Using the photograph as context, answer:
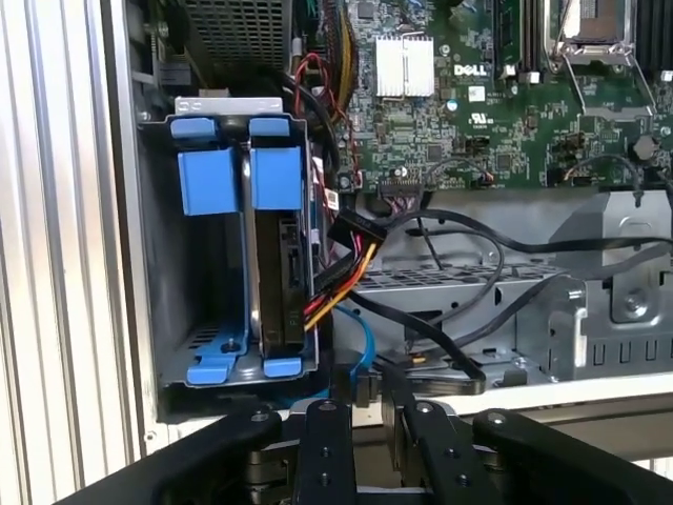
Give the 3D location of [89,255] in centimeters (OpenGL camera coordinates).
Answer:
(-19.2, 0.2, -32.0)

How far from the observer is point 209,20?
0.21 metres

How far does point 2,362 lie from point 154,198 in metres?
0.24

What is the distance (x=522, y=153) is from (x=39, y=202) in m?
0.38

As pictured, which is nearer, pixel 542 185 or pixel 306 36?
pixel 306 36

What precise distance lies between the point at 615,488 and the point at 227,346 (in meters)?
0.17

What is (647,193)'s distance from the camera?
0.867 feet

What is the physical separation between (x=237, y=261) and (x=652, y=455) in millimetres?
276

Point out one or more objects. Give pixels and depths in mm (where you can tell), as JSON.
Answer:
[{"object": "disk", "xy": [277, 268], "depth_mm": 187}, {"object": "blue wire", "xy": [369, 345]}]

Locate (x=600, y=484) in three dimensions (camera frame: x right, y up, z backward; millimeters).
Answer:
(50, -43, -78)

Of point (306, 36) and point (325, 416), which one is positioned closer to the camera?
point (325, 416)

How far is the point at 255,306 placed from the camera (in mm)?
193

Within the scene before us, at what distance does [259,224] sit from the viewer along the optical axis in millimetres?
184

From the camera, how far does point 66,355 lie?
0.32 meters

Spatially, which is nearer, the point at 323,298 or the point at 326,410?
the point at 326,410

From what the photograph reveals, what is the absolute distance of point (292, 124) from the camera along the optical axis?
18.0 cm

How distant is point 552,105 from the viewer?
13.15 inches

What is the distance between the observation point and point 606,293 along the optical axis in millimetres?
265
